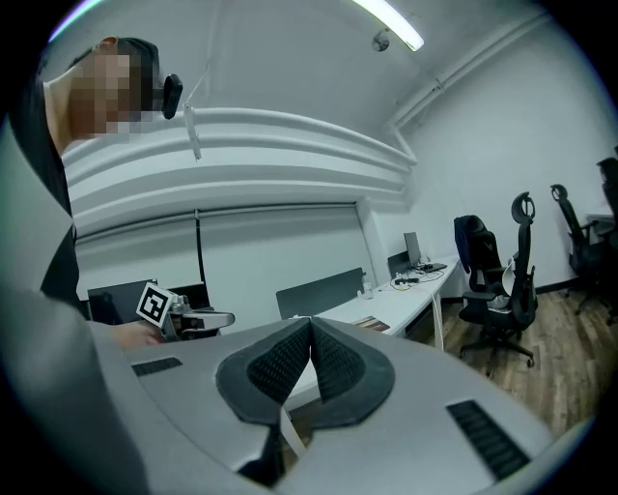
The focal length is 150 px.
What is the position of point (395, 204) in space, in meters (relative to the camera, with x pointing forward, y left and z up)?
(2.027, -1.309, 0.633)

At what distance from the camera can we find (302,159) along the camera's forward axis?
1316 millimetres

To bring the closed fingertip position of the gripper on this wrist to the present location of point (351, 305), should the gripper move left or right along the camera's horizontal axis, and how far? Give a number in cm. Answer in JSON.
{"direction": "right", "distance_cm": 32.3}

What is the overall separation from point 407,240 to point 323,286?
1146 millimetres

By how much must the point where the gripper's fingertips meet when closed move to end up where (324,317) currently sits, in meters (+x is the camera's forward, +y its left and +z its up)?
(0.856, -0.108, -0.454)

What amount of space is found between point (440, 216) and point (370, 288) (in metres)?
1.77

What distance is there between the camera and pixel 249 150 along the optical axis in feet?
3.64

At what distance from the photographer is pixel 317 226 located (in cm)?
155.4

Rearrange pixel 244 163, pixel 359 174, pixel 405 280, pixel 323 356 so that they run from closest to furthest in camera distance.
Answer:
pixel 323 356 < pixel 244 163 < pixel 405 280 < pixel 359 174

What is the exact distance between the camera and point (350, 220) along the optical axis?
1777 millimetres

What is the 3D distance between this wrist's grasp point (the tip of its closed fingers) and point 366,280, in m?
1.14

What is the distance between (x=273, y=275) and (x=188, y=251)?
29.92 inches

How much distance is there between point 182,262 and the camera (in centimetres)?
96.9

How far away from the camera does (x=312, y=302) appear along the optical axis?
1.06m

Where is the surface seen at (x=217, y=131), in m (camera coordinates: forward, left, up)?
(1.047, 0.893, 1.102)

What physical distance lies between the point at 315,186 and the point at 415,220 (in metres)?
1.81

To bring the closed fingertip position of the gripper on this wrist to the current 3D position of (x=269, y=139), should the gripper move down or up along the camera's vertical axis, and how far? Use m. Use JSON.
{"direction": "up", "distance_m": 0.815}

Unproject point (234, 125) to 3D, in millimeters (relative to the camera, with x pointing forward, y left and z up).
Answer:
(1125, 772, 1214)

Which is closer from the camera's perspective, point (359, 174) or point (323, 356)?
point (323, 356)

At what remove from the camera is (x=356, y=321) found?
30.44 inches

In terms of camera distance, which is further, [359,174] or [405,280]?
[359,174]

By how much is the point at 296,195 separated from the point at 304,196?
93mm

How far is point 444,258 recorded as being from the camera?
163.3 centimetres

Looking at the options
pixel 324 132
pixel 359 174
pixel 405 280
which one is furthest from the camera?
pixel 359 174

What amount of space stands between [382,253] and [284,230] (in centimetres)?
114.0

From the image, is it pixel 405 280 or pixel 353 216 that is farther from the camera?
pixel 353 216

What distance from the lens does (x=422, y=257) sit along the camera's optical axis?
6.221ft
